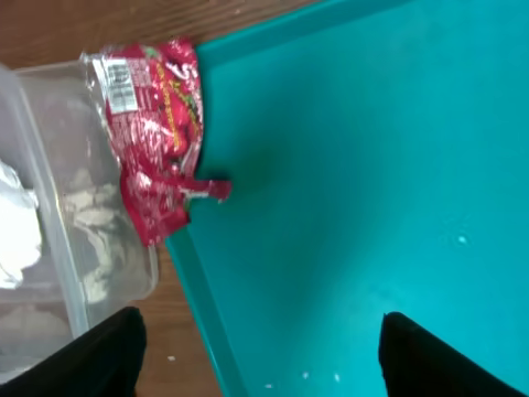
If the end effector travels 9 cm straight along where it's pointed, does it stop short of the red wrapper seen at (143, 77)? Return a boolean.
true
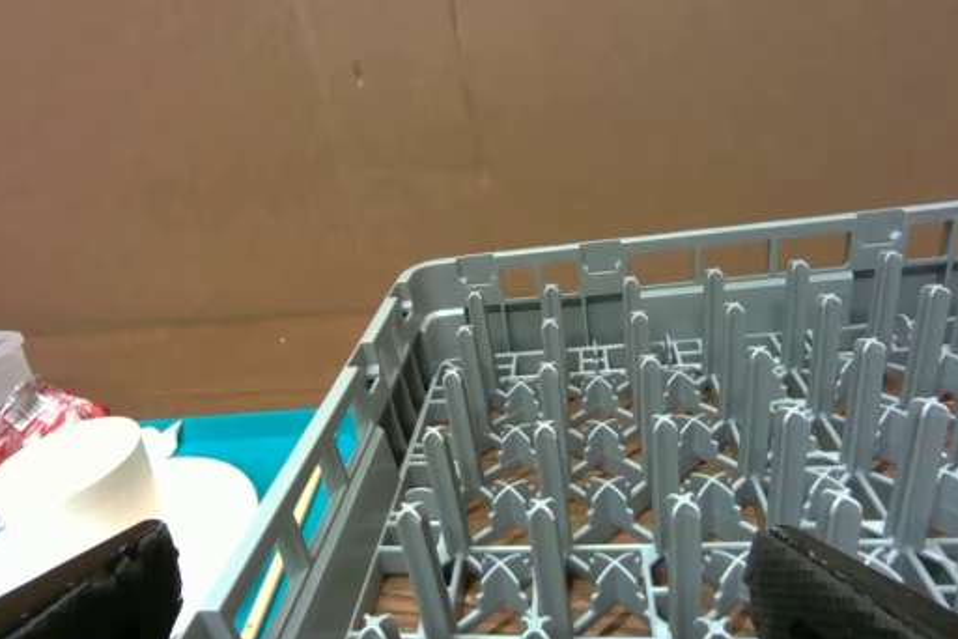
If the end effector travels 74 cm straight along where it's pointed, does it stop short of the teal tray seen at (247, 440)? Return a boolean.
false
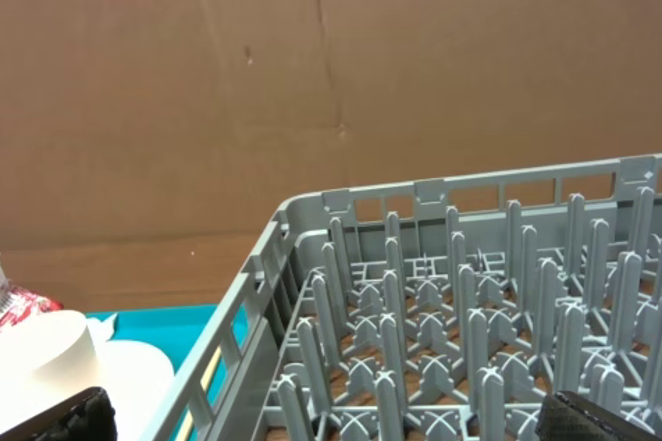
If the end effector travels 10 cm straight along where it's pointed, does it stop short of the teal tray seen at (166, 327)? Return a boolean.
true
